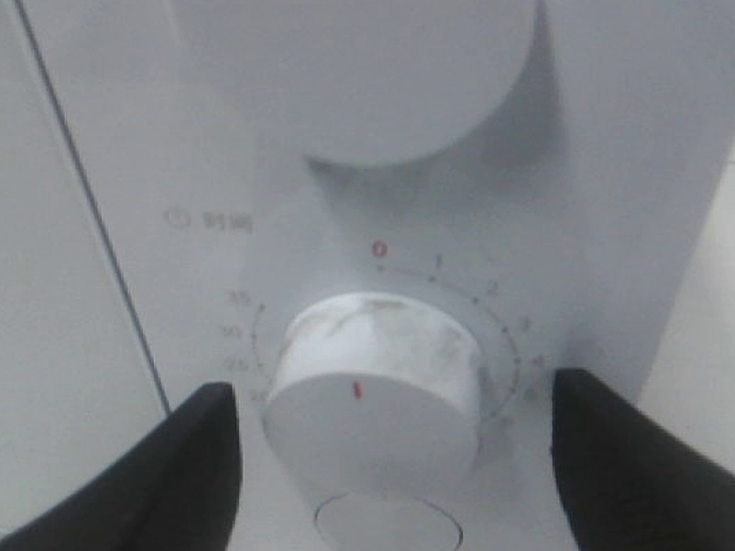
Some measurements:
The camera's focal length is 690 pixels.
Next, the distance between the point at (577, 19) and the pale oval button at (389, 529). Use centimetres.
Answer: 12 centimetres
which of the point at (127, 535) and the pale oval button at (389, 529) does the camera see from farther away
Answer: the pale oval button at (389, 529)
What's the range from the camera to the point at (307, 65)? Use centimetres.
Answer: 7 centimetres
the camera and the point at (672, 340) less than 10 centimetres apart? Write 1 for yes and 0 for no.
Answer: 0
